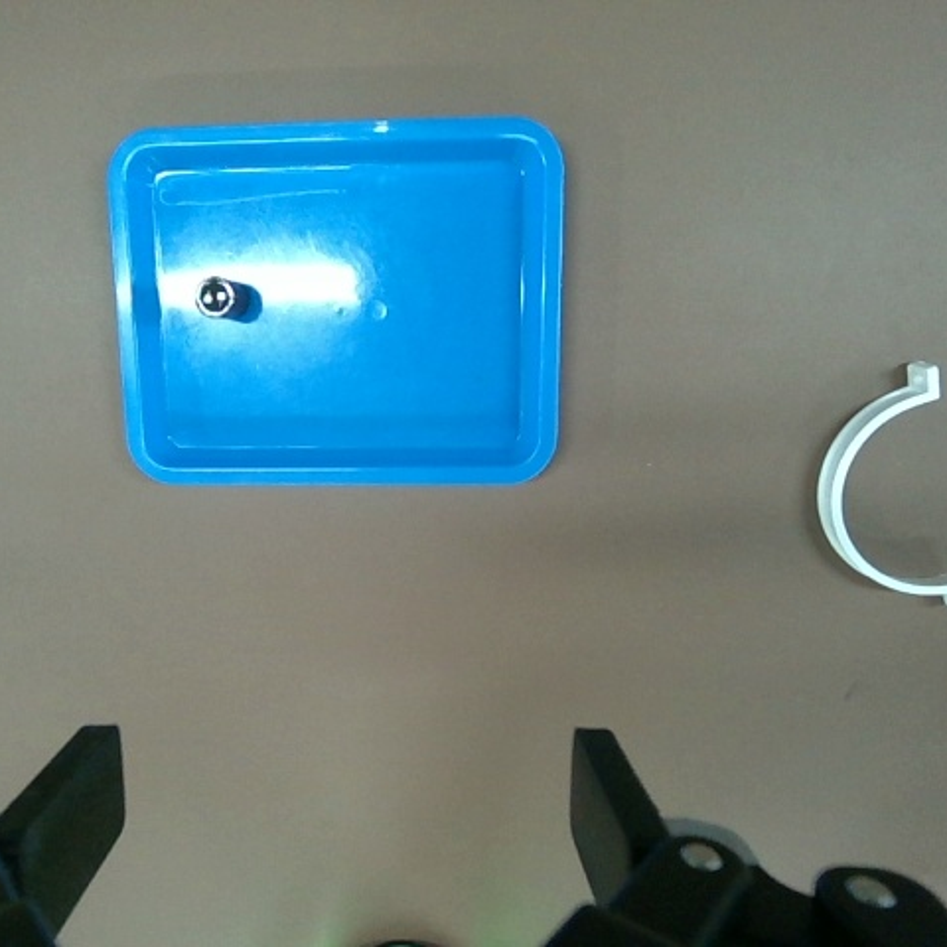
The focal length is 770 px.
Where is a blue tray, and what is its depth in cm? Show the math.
Position in the image: (385, 251)
Opposite edges: (119, 300), (559, 300)
Apparent size = 559 − 119 = 440 px
Actual size ≈ 33.2 cm
Depth = focal length × actual size / apparent size = 770 × 33.2 / 440 = 58.1 cm
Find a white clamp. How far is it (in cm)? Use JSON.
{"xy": [922, 389], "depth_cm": 56.3}
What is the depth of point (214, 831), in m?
0.693
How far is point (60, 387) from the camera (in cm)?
62.2
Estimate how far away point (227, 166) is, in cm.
57.5
